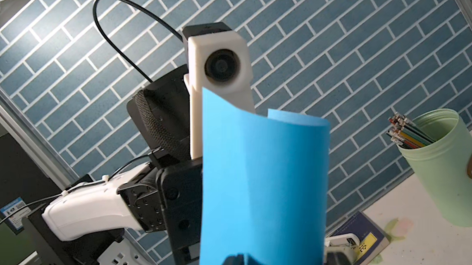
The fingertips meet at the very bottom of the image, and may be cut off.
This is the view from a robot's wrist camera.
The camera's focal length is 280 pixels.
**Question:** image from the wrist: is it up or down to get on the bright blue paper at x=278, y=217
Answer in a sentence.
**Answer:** Pointing the TCP at the bright blue paper means moving it in the image up.

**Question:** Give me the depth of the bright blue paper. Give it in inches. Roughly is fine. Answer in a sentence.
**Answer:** Along the camera's viewing axis, the bright blue paper is 4 in out.

